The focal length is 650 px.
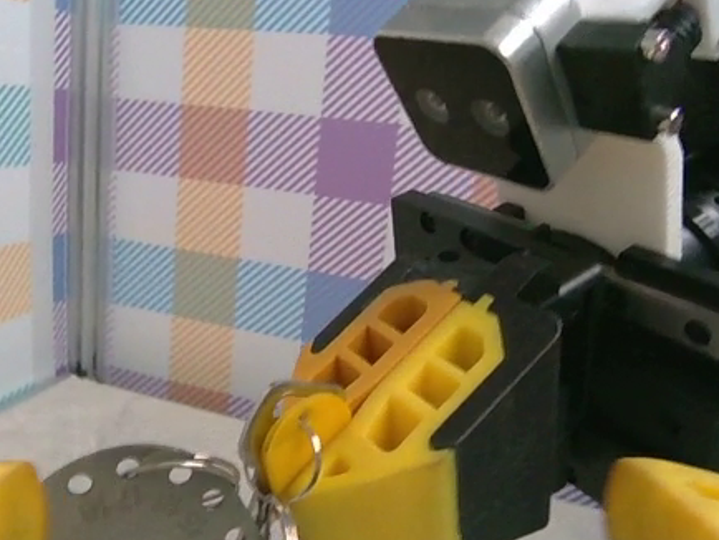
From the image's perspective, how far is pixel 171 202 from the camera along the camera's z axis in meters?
0.79

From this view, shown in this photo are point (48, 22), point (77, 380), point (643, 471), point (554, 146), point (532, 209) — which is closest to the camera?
point (643, 471)

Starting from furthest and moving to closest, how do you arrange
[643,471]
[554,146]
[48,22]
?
[48,22] → [554,146] → [643,471]

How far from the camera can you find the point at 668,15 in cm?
12.7

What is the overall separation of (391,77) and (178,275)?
69.9 cm

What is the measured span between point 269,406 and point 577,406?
82mm

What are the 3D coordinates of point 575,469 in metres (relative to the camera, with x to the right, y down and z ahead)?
(0.057, 0.052, 0.176)

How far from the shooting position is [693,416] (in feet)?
0.49

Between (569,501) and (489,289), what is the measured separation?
0.57 metres

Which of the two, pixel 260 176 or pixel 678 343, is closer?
pixel 678 343

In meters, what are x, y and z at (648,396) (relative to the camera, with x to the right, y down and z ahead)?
(0.068, 0.030, 0.158)

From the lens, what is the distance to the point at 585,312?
6.15 inches

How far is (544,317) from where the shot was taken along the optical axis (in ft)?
0.47

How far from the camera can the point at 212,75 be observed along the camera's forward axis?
0.74 metres

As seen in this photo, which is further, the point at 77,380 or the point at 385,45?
the point at 77,380

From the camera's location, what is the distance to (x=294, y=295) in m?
0.77

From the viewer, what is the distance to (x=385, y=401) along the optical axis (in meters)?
0.14

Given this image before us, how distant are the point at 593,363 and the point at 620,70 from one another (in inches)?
2.99

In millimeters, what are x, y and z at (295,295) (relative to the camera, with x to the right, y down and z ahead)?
(-76, 30, 773)

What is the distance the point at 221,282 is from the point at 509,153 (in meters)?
0.68

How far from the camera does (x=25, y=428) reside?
0.65 metres

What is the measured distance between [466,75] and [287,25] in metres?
0.63

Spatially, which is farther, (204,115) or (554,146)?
(204,115)
